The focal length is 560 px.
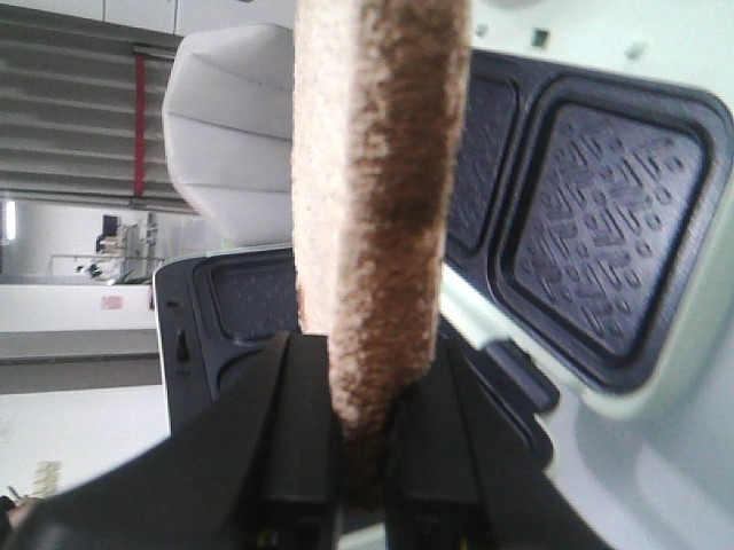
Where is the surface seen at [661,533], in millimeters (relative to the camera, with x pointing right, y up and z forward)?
(151, -145, 294)

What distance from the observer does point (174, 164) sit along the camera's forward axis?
1290 millimetres

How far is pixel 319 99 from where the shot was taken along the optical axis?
0.114m

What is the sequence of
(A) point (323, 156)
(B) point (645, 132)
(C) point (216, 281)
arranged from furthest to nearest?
(C) point (216, 281)
(B) point (645, 132)
(A) point (323, 156)

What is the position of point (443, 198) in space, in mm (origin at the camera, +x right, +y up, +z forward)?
(11, 8, 81)

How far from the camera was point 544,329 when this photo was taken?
0.299 meters

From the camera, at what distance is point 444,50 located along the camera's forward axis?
0.072 meters

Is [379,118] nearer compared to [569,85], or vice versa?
[379,118]

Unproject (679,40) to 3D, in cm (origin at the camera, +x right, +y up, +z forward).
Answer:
(12.5, 8.5, 23.0)

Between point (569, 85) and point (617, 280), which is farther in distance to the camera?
point (569, 85)

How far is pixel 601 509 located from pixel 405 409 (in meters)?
0.298

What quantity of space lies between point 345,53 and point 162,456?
59 mm

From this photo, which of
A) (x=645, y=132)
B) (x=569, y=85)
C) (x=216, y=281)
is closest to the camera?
(x=645, y=132)

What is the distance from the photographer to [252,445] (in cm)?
7.8

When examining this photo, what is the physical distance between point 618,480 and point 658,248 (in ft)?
0.502

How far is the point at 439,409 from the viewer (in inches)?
3.59

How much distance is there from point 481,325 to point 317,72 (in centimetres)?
24.9

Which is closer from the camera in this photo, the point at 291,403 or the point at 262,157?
the point at 291,403

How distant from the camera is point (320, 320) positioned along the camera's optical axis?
13.0cm

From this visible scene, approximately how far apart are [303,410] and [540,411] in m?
0.215

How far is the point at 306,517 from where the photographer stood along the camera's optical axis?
0.077m

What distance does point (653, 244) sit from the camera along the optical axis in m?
0.243

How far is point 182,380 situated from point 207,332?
0.129 feet
